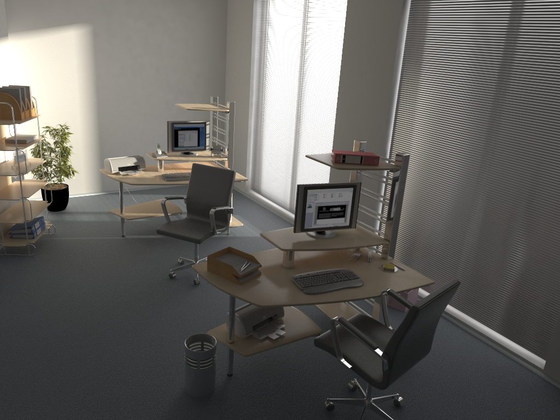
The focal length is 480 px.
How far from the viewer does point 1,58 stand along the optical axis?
16.8ft

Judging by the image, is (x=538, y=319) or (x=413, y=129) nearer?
(x=538, y=319)

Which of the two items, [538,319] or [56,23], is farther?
[56,23]

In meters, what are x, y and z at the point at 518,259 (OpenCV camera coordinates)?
(1.88, 0.39, 3.82)

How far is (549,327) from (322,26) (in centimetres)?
383

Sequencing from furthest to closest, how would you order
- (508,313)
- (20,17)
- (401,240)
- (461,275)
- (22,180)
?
(20,17) > (22,180) > (401,240) > (461,275) > (508,313)

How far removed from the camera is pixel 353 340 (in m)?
3.03

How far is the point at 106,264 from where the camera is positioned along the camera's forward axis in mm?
4985

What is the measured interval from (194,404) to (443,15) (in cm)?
365

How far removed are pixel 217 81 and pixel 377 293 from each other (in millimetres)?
5239

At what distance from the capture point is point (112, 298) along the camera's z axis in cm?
437

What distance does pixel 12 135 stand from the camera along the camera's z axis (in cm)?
543

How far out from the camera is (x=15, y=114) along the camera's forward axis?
4.75 m

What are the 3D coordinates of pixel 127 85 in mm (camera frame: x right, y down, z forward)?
(-2152, -1752, 6829)

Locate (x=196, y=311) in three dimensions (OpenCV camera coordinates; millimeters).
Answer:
(-735, 889, 4248)

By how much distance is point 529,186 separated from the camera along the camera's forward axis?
145 inches

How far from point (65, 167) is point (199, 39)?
8.83 feet

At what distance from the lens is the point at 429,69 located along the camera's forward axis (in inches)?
171

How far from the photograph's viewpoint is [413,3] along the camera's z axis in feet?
14.4

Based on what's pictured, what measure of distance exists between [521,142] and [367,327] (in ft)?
6.13

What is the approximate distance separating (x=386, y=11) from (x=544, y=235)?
8.13ft

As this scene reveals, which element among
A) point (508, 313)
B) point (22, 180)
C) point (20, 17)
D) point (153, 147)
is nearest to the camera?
point (508, 313)

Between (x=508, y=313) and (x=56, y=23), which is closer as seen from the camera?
(x=508, y=313)
